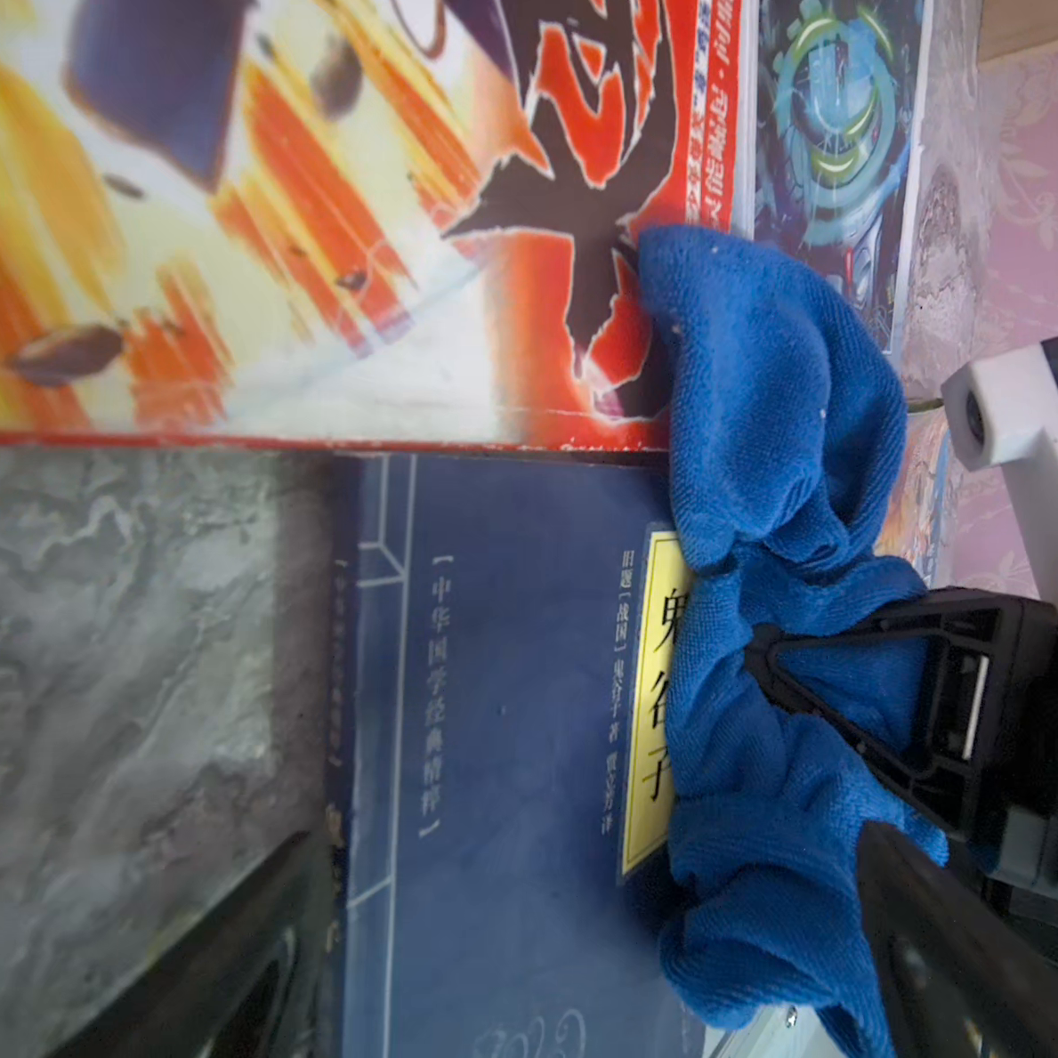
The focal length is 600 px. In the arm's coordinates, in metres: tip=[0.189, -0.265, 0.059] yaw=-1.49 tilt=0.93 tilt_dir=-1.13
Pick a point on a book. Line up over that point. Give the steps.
Book: at (249, 218)
Where the gripper would land: (473, 781)
Offset right in the image: about -0.030 m
Offset up in the image: about 0.088 m
Image right, in the arm's axes = (cos(yaw), sin(yaw)) = (cos(-1.49), sin(-1.49)) = (0.081, -0.997)
Image up, in the arm's axes = (-sin(yaw), cos(yaw)) = (0.997, 0.081)
Move = offset right * image right + offset up * image up = -0.030 * (0.081, -0.997) + 0.088 * (0.997, 0.081) = (0.085, 0.037) m
Goal = tip + move = (0.189, -0.265) + (0.085, 0.037) = (0.274, -0.228) m
Length of the move = sqrt(0.085^2 + 0.037^2) = 0.093 m
Lined up to begin with (within 0.02 m)? 0.093 >= 0.02, so no
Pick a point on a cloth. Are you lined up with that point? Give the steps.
Cloth: at (789, 399)
Where the gripper would land: (473, 781)
Offset right in the image: about 0.085 m
Offset up in the image: about 0.066 m
Image right, in the arm's axes = (cos(yaw), sin(yaw)) = (cos(-1.49), sin(-1.49)) = (0.081, -0.997)
Image up, in the arm's axes = (-sin(yaw), cos(yaw)) = (0.997, 0.081)
Move = offset right * image right + offset up * image up = 0.085 * (0.081, -0.997) + 0.066 * (0.997, 0.081) = (0.073, -0.079) m
Goal = tip + move = (0.189, -0.265) + (0.073, -0.079) = (0.262, -0.344) m
Length of the move = sqrt(0.073^2 + (-0.079)^2) = 0.108 m
Lined up (within 0.02 m)? 0.108 >= 0.02, so no
